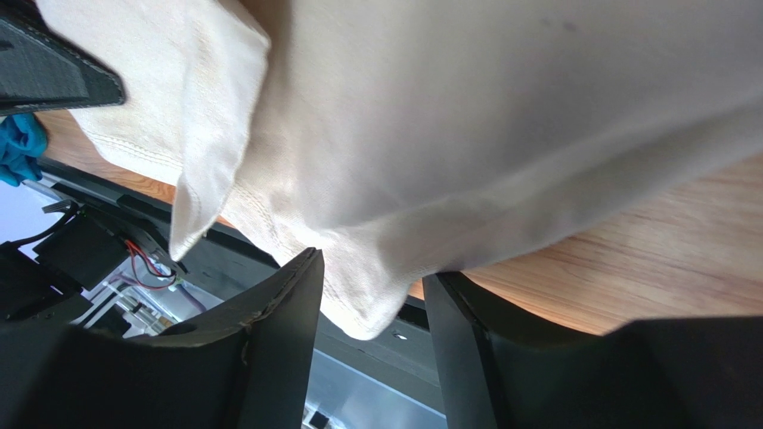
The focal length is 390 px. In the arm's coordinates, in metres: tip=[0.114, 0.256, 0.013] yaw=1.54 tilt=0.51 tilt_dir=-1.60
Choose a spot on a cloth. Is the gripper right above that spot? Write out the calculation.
Cloth: pixel (470, 124)
Going straight down, the gripper lands at: (374, 257)
Error right in the image ~ 0.024 m
Error up in the image ~ 0.069 m
Image right, in the arm's axes = (cos(yaw), sin(yaw)) = (cos(1.54), sin(1.54)) = (0.031, 1.000)
Image up, in the arm's axes = (-sin(yaw), cos(yaw)) = (-1.000, 0.031)
Move = error right * image right + error up * image up = 0.024 * (0.031, 1.000) + 0.069 * (-1.000, 0.031) = (-0.068, 0.026) m
Target = tip + move = (0.114, 0.256) + (-0.068, 0.026) = (0.046, 0.282) m
Length of the move = sqrt((-0.068)**2 + 0.026**2) = 0.073 m
Lined up (within 0.02 m)? 0.073 >= 0.02, so no
